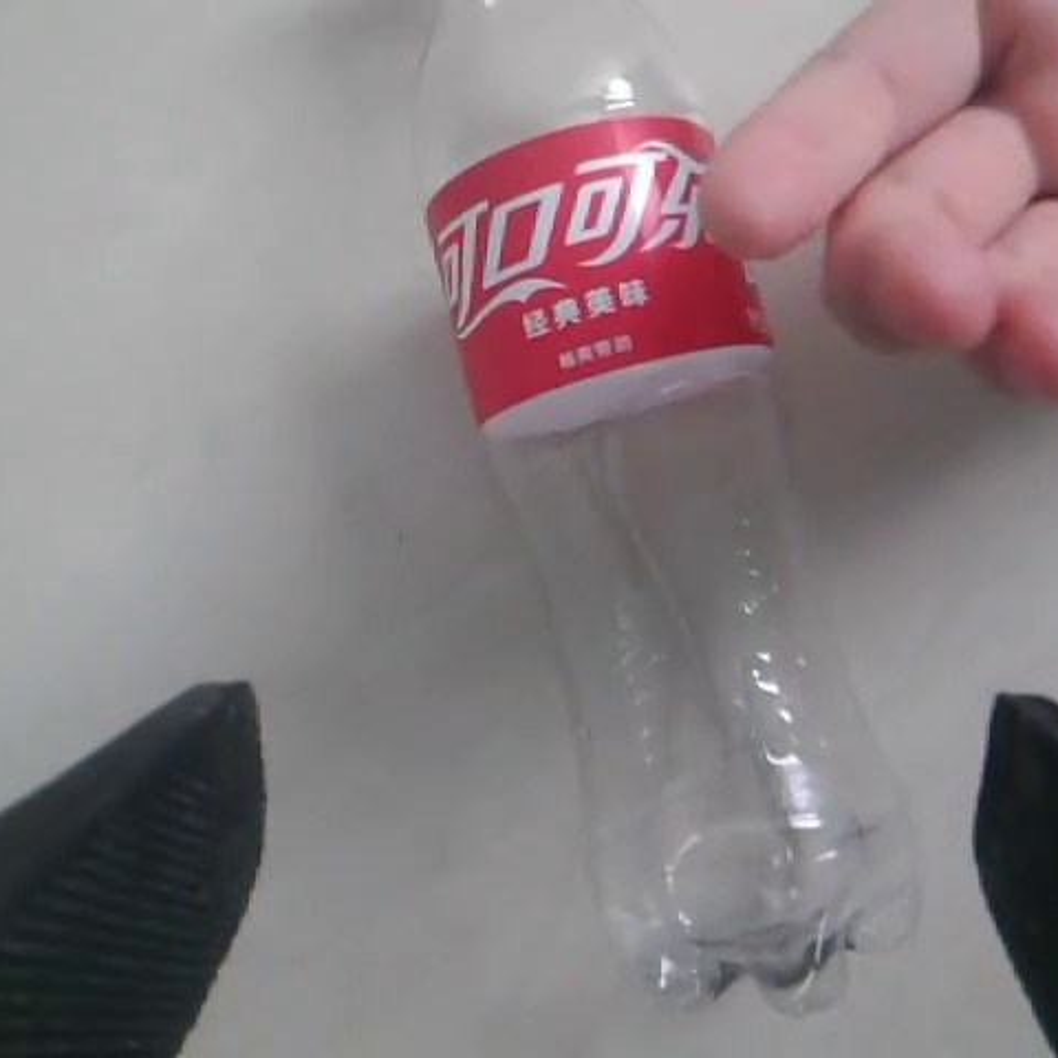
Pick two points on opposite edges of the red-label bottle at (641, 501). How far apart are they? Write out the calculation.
True size ~ 6.2 cm
Edge pixels: (524, 532), (784, 465)
Apparent size = sqrt((784 - 524)**2 + (532 - 465)**2) = 268 px
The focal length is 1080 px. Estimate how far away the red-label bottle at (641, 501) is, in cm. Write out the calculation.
Depth = focal length * true size / apparent size = 1080 * 6.2 / 268 = 25.0 cm
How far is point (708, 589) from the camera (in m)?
0.249
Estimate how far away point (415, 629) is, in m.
0.252
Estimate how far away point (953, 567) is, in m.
0.246
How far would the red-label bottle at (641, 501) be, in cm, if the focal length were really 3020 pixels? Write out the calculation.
Depth = focal length * true size / apparent size = 3020 * 6.2 / 268 = 69.9 cm
